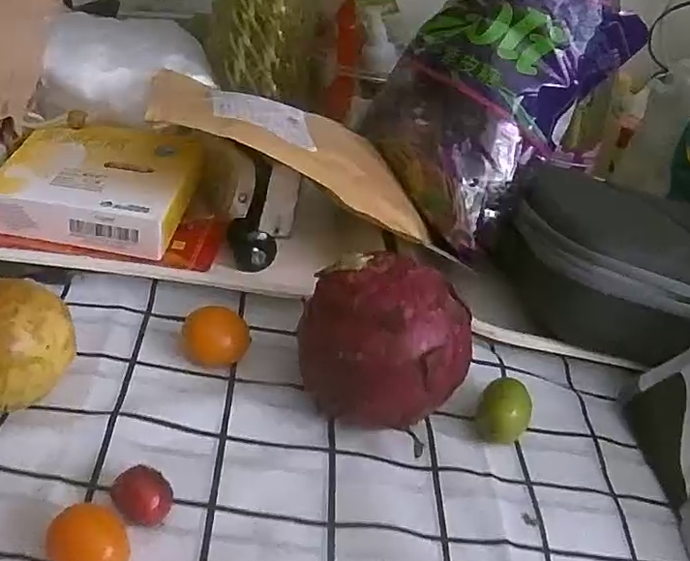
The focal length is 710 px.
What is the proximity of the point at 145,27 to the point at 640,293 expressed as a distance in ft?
1.260

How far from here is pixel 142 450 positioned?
10.84 inches

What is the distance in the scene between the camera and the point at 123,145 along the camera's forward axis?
42.7cm

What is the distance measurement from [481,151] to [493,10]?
0.087 meters

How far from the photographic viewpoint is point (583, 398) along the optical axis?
0.378 metres

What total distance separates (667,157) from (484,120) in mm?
209

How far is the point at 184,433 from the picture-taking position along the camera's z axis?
28.9cm

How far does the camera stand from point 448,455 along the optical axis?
0.314 metres

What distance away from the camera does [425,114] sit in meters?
0.435

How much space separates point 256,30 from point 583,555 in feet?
1.209

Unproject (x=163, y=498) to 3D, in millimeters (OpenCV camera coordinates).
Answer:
(-63, 77, 241)

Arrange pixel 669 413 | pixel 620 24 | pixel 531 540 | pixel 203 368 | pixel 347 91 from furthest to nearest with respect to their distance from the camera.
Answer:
pixel 347 91 > pixel 620 24 > pixel 669 413 > pixel 203 368 > pixel 531 540

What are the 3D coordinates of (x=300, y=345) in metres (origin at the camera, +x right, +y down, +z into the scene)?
(-0.019, 0.028, 0.311)

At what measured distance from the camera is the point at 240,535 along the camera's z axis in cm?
25.1

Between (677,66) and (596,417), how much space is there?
14.51 inches

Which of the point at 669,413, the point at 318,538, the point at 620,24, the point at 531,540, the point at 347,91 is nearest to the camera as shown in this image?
the point at 318,538

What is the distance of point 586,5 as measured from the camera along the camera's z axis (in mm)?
404

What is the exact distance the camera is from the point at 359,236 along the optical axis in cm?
44.6

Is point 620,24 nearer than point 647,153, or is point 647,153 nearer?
point 620,24

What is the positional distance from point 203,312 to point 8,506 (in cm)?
12.7

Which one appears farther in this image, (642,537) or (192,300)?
(192,300)

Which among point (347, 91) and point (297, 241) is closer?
point (297, 241)

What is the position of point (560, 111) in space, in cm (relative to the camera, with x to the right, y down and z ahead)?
(13.6, -10.6, 42.8)
